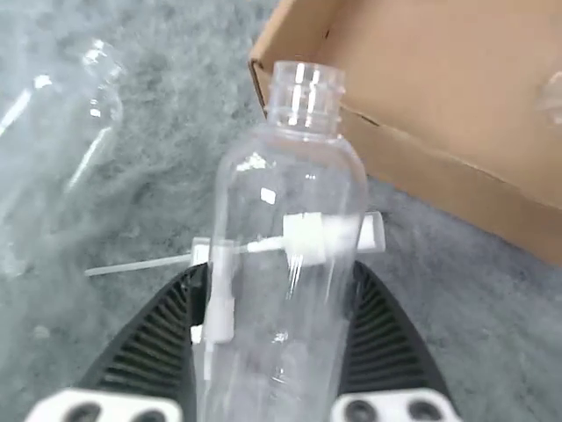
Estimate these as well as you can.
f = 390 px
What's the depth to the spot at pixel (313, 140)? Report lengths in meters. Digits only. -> 0.118
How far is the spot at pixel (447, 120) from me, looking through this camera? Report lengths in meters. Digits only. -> 0.192
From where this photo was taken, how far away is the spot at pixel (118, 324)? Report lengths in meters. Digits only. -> 0.179
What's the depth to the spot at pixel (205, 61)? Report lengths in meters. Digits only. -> 0.204
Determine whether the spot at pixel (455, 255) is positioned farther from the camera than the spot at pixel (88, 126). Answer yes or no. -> No.
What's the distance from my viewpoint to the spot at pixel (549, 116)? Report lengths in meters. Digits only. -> 0.183
